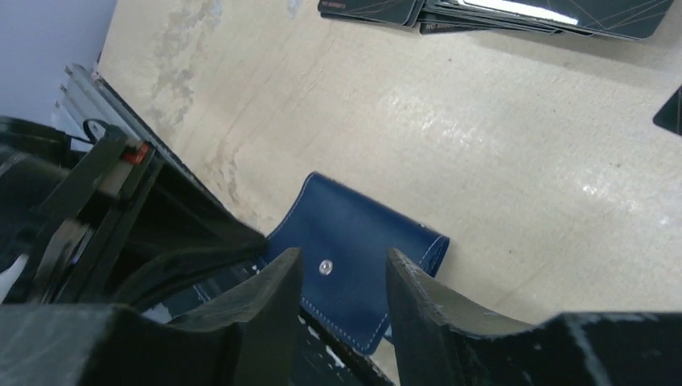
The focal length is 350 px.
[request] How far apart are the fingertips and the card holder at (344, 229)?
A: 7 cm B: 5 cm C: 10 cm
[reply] A
